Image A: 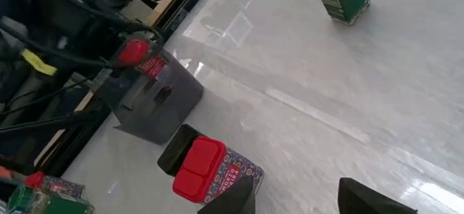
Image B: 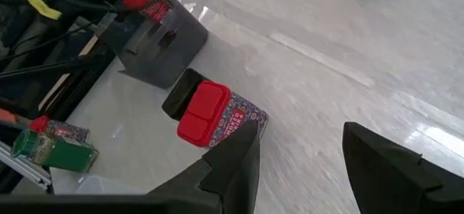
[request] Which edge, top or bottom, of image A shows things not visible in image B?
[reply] top
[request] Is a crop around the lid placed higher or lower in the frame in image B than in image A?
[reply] higher
